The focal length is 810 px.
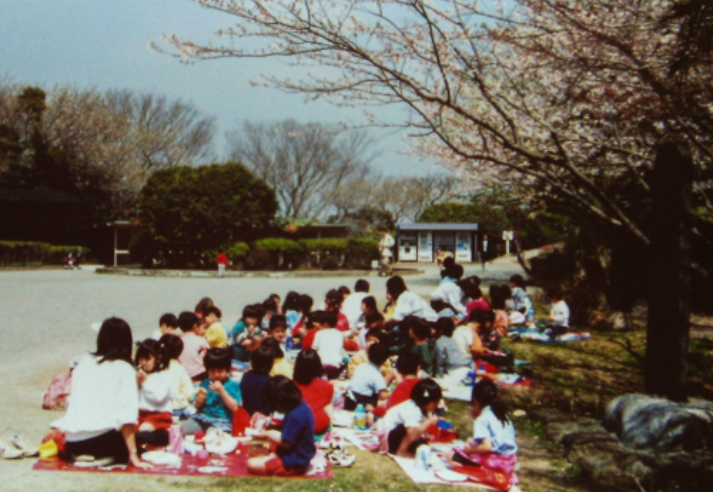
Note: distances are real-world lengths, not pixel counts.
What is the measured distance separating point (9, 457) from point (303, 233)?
3742cm

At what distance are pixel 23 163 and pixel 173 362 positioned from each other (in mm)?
33995

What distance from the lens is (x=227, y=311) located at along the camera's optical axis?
15.9 m

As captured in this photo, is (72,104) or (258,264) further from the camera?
(72,104)

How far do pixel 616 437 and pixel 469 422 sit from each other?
5.06ft

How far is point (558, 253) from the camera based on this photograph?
850 inches

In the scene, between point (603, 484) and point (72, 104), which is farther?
point (72, 104)

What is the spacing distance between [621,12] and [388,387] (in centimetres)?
413

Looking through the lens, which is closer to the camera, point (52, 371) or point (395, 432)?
point (395, 432)

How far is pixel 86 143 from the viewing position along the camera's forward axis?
3862 cm

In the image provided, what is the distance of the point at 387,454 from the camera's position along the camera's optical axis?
6.43 m

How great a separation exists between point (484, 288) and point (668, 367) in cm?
1642

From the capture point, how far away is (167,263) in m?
33.5

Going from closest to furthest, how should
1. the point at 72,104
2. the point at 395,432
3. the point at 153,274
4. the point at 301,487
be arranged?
the point at 301,487
the point at 395,432
the point at 153,274
the point at 72,104

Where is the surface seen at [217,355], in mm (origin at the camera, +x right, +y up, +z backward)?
(-1192, -936, -6897)

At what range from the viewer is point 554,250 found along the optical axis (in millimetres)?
22276

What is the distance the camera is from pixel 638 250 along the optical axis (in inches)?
612

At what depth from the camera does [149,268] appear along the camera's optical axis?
31.9 meters

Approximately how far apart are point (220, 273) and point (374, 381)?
21555 millimetres

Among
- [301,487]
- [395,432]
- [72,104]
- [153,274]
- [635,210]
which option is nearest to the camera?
[301,487]

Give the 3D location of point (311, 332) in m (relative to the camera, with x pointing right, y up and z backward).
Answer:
(-0.50, -0.96, -8.96)

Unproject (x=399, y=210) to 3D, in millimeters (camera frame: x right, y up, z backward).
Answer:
(2876, 2405, -54210)

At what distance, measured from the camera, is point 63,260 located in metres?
35.2
